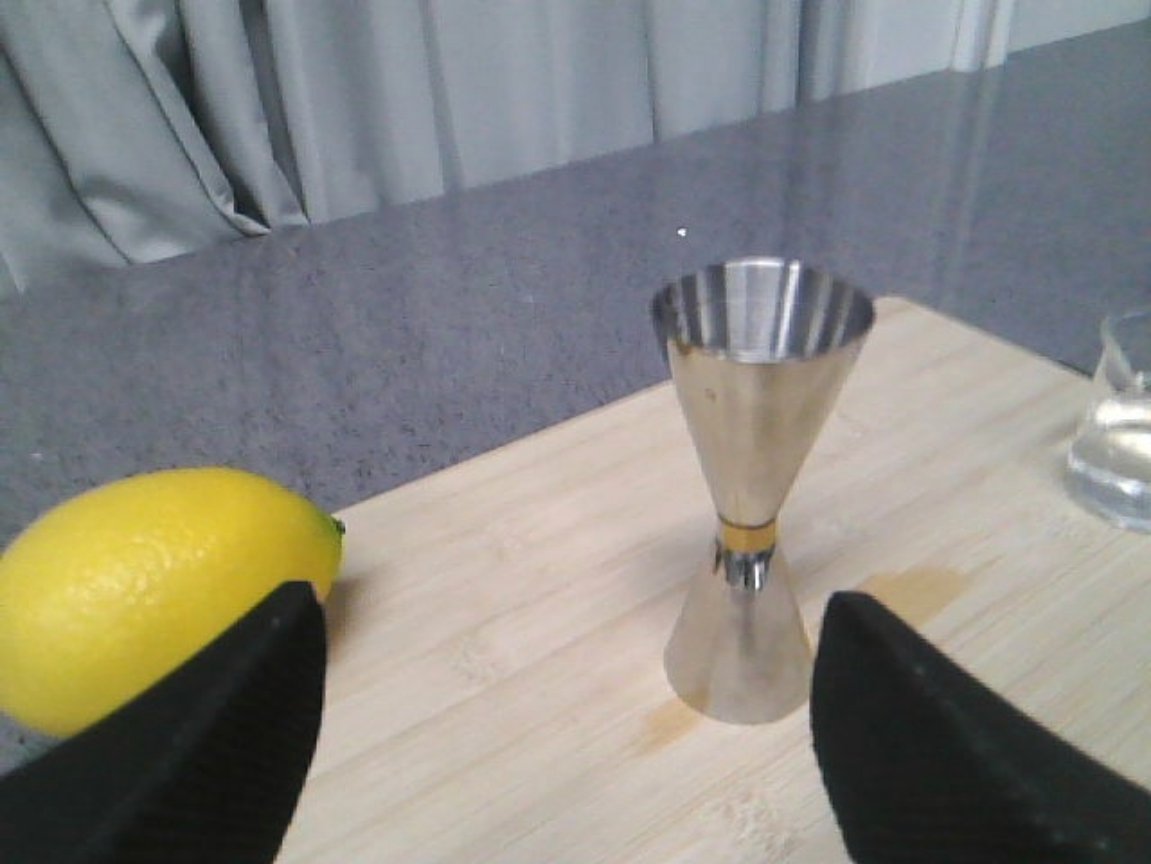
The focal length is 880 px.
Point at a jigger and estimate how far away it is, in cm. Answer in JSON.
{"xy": [761, 333], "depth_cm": 20.4}
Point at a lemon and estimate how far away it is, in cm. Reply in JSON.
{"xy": [141, 567], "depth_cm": 21.1}
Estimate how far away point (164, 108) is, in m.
0.512
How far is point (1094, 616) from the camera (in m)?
0.257
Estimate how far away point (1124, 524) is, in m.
0.289
